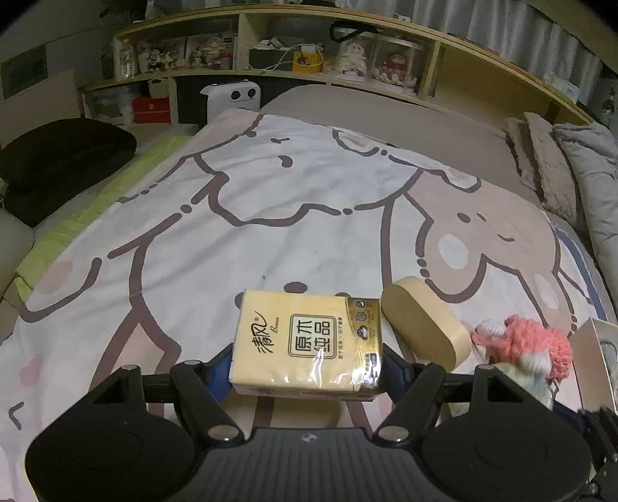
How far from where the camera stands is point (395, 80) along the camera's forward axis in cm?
83.7

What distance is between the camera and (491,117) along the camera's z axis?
923 mm

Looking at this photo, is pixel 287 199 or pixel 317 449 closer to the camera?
pixel 317 449

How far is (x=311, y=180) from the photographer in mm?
375

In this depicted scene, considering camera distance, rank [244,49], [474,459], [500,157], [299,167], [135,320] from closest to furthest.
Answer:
1. [474,459]
2. [135,320]
3. [299,167]
4. [500,157]
5. [244,49]

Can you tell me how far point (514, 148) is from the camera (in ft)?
2.334

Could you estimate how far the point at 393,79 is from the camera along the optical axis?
32.94 inches

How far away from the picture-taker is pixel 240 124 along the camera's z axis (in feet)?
1.514

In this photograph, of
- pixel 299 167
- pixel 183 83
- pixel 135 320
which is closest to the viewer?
pixel 135 320

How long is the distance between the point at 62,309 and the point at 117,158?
847 millimetres

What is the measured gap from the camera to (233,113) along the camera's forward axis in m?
0.476

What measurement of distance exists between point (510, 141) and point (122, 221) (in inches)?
45.21

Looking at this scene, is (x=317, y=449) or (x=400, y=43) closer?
(x=317, y=449)

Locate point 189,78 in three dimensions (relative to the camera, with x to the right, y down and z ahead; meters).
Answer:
(-0.505, -0.856, 0.914)

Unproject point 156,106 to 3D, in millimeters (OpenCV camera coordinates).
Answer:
(-716, -821, 1025)

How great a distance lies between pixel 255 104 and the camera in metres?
0.893

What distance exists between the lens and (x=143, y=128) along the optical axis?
41.54 inches

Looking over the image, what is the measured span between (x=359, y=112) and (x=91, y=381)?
30.33 inches

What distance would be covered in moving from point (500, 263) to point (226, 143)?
17.72 inches

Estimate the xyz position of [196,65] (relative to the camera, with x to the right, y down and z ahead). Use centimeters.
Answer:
(-48.4, -93.5, 90.9)

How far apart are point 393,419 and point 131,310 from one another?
0.210m

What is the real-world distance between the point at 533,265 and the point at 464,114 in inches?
34.32

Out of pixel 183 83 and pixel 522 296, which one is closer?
pixel 522 296
